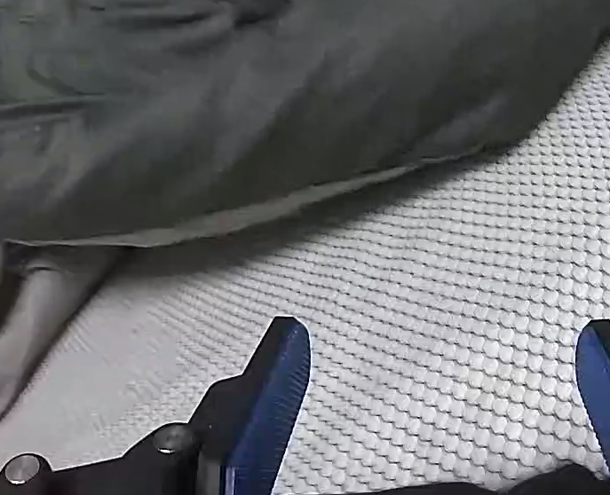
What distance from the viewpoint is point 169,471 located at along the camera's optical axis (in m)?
0.079

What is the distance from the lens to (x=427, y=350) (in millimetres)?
297

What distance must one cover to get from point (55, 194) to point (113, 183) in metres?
0.069

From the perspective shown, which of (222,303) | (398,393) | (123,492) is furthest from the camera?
(222,303)

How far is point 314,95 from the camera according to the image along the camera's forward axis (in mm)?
316

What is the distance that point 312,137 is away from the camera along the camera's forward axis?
0.332 meters

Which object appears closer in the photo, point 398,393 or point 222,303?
point 398,393

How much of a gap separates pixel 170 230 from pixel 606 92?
1.077 ft

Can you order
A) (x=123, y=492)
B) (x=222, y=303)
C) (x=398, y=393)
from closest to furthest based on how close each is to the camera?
(x=123, y=492), (x=398, y=393), (x=222, y=303)

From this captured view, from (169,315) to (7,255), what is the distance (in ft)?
0.749

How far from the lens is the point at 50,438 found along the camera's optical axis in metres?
0.491

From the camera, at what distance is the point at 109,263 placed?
584mm

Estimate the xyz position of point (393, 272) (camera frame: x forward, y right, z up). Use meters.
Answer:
(0.342, 0.056, -0.016)

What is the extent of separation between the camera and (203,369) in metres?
0.398

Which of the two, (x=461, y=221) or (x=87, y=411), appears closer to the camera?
(x=461, y=221)

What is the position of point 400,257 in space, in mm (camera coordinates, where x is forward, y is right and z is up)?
(346, 61, -7)

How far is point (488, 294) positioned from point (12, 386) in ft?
1.797

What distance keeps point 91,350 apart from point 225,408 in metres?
0.479

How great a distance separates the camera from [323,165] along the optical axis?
348 millimetres

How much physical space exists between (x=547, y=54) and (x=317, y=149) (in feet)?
0.538

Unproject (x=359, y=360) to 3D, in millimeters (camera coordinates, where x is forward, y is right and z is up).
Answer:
(321, 31, -68)

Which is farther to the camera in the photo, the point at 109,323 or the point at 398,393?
the point at 109,323

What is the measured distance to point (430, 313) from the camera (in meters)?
0.308
